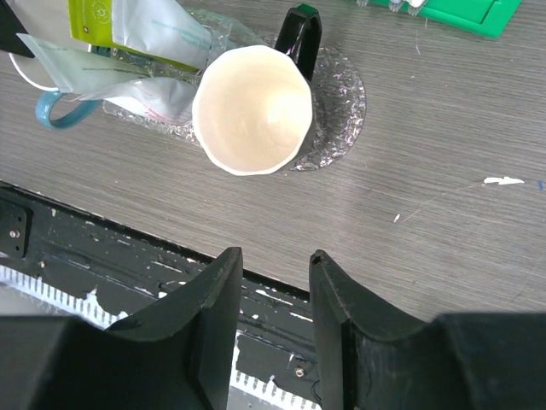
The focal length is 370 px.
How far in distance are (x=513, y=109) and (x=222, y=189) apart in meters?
0.270

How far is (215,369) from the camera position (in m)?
0.087

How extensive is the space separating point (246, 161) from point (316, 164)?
105 mm

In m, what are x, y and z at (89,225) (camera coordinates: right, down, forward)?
(-0.222, 0.024, 0.448)

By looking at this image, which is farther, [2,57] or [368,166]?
[2,57]

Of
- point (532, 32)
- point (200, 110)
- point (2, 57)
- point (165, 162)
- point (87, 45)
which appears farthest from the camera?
point (2, 57)

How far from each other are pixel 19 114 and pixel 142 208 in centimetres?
20.8

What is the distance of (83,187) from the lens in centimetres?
44.4

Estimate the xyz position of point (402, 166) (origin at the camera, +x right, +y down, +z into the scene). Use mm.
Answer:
(115, -34, 325)

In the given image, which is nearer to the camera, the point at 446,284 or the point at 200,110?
the point at 200,110

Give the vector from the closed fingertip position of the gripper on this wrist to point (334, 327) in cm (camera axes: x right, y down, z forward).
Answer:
(1.3, 0.5, -7.3)

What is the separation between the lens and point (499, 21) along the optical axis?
256 mm

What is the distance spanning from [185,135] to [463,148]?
266 mm

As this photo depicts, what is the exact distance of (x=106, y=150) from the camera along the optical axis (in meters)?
0.426

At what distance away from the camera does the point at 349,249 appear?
0.351 meters

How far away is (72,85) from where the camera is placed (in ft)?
0.757

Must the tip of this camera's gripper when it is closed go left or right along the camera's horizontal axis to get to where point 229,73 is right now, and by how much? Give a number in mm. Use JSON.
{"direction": "left", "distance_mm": 30}

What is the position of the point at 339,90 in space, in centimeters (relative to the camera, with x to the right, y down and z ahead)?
(6.0, -10.3, 33.2)

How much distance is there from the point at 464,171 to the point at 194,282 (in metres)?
0.281

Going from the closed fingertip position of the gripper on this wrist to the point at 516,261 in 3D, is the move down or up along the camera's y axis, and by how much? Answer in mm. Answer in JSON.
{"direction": "down", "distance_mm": 28}

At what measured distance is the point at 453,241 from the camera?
320 mm

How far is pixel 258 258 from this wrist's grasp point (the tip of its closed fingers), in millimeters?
236

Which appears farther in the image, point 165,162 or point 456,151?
point 165,162

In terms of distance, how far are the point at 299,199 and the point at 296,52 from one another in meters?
0.150

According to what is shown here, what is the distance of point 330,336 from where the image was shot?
0.082 meters

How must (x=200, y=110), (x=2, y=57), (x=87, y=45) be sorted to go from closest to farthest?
(x=200, y=110) < (x=87, y=45) < (x=2, y=57)

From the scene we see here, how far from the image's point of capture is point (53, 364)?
0.104 ft
